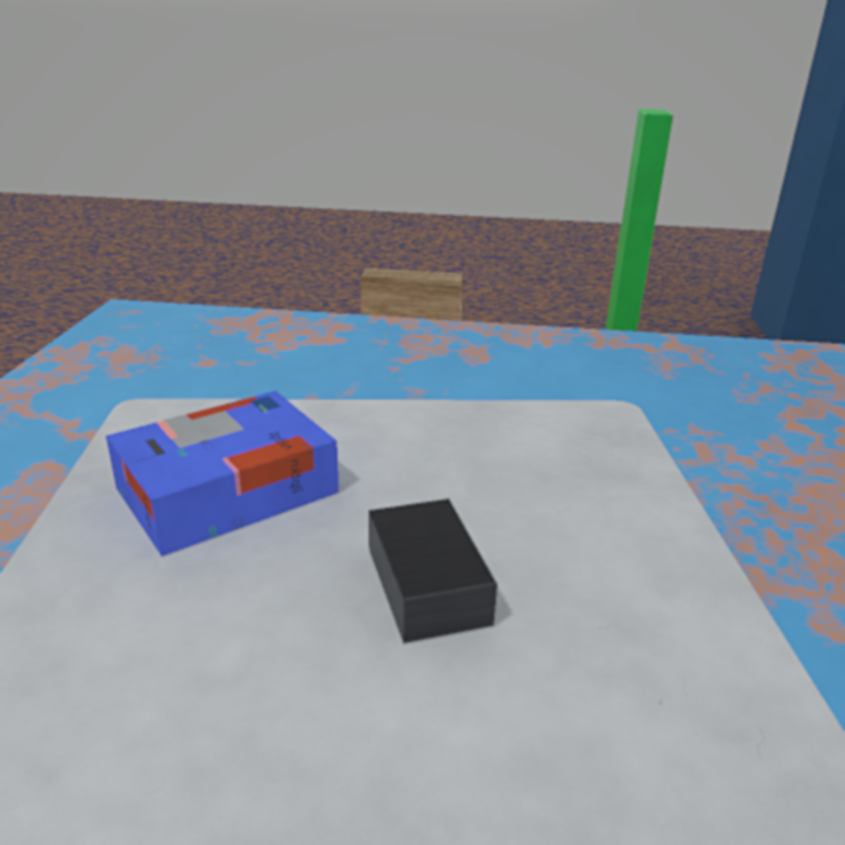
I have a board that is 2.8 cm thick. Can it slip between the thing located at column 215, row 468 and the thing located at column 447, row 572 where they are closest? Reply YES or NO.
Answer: YES.
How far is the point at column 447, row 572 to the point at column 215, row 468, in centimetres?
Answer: 14.8
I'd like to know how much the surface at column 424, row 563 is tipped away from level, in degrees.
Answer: 0
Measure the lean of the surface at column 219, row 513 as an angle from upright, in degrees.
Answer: 0
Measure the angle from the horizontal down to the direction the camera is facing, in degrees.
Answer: 29
